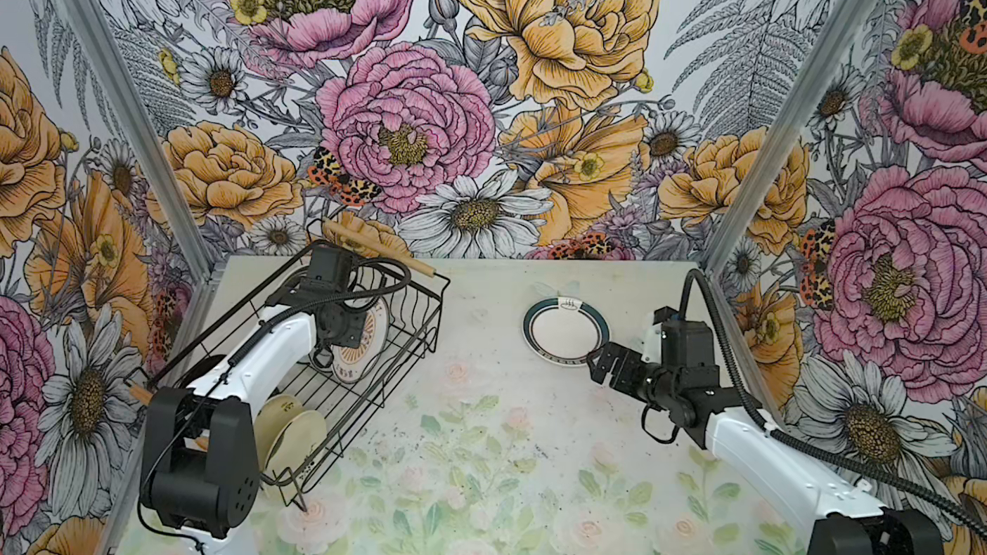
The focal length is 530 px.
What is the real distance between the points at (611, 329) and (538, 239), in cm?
27.4
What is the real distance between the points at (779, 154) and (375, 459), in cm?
95.3
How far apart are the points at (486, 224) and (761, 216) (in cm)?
56.7
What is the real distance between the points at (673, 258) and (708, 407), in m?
0.76
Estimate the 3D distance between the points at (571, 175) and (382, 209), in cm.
40.5
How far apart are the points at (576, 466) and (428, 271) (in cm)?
43.2
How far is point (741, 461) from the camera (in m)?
0.57
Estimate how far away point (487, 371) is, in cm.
106.1
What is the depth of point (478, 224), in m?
1.19
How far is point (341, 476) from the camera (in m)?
0.92
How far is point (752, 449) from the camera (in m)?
0.56
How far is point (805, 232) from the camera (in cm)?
97.2
